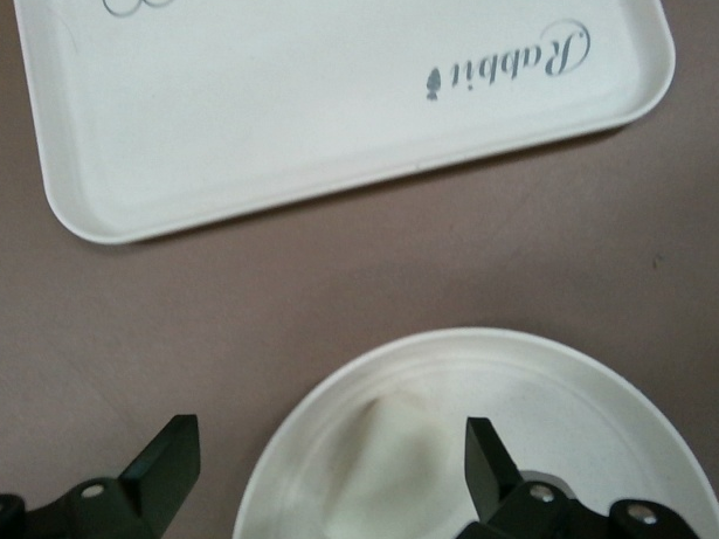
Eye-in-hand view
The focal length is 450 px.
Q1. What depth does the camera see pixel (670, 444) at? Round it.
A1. The depth is 18 centimetres.

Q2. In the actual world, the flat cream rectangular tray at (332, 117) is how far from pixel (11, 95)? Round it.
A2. Looks like 16 centimetres.

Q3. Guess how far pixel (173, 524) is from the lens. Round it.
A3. About 20 centimetres.

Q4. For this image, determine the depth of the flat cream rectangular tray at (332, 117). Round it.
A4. Maybe 22 centimetres.

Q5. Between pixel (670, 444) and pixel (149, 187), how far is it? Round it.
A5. It's about 25 centimetres.

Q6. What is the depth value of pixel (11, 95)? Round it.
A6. Roughly 23 centimetres.

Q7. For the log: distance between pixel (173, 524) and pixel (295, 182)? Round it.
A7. Best guess: 17 centimetres.

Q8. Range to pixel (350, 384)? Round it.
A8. Somewhere near 19 centimetres.

